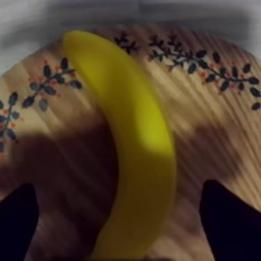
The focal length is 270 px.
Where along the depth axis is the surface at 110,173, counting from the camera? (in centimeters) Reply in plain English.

The surface at 110,173 has a depth from the camera of 16.4 cm.

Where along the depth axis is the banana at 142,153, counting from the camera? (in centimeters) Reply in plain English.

Looking through the camera, the banana at 142,153 is about 13.2 cm away.

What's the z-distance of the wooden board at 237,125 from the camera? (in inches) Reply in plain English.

From the viewpoint of this photo, the wooden board at 237,125 is 6.5 in away.

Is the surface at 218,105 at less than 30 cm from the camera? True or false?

True

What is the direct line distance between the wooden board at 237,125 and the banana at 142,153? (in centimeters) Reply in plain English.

Measured in 3D, the distance from the wooden board at 237,125 to the banana at 142,153 is 7.2 cm.

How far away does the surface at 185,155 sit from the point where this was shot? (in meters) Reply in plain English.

The range from the camera to the surface at 185,155 is 0.167 m.

